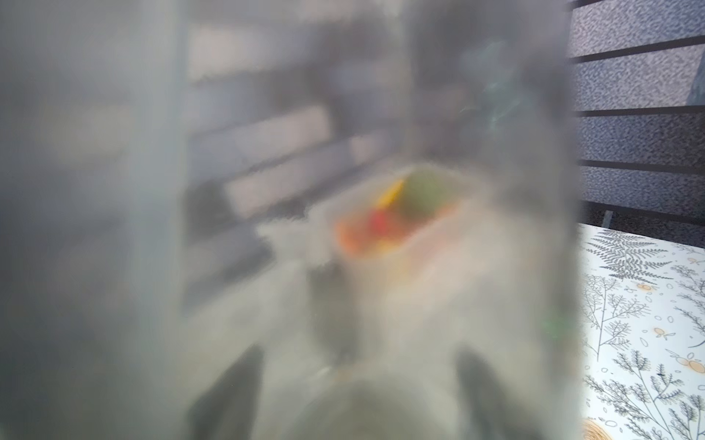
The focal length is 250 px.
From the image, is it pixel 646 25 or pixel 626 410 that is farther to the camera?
pixel 646 25

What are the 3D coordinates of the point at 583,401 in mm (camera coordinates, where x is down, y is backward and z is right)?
(178, -256, 236)

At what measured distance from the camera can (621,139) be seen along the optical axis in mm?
457

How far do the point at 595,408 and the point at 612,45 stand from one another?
1.732 ft

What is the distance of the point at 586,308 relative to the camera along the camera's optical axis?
341mm

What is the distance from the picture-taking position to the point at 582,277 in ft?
1.264

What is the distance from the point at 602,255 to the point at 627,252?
0.136ft

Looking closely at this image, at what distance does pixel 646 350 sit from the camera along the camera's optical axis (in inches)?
11.20

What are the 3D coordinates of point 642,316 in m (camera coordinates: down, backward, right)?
(0.119, -0.318, 0.369)

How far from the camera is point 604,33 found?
0.423 meters

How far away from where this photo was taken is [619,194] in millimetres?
487

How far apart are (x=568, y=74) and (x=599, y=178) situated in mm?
204

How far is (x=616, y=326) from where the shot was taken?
0.313 m

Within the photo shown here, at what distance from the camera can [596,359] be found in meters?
0.285

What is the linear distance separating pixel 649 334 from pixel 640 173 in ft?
1.026

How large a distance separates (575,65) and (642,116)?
138mm

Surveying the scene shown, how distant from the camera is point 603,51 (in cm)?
43.3

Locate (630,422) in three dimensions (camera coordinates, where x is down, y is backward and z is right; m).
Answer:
(0.184, -0.236, 0.262)

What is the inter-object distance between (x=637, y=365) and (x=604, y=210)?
1.171 feet
